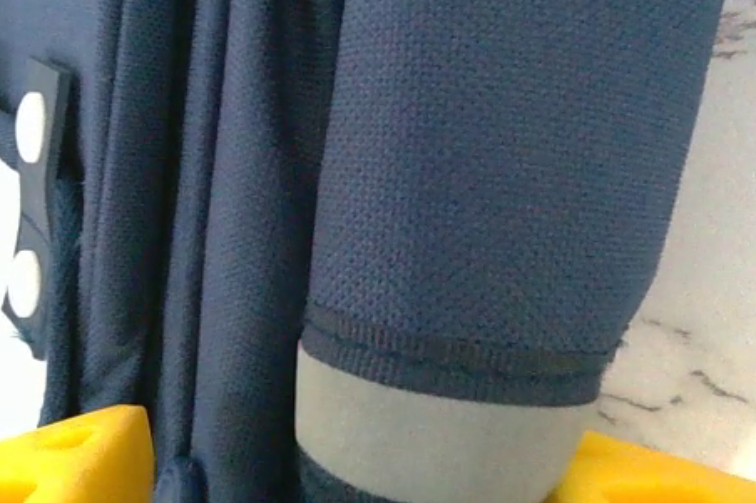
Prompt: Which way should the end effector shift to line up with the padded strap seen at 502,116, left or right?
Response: right

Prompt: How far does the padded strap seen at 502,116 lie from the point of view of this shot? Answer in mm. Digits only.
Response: 62

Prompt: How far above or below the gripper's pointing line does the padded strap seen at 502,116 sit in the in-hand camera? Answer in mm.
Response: 52 up

